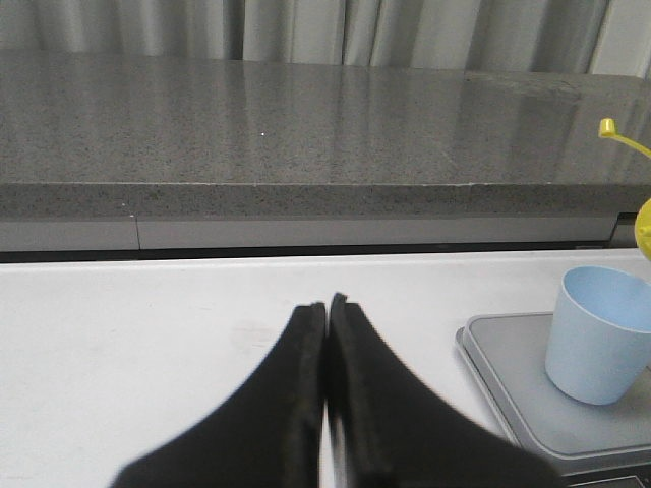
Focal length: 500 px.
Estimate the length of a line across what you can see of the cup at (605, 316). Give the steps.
Physical size ≈ 10.2 cm
Endpoints: (589, 403), (615, 269)
Apparent size = sqrt((615 - 589)^2 + (403 - 269)^2) = 136 px
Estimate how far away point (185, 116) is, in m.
0.716
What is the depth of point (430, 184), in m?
0.564
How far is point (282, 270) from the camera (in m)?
0.562
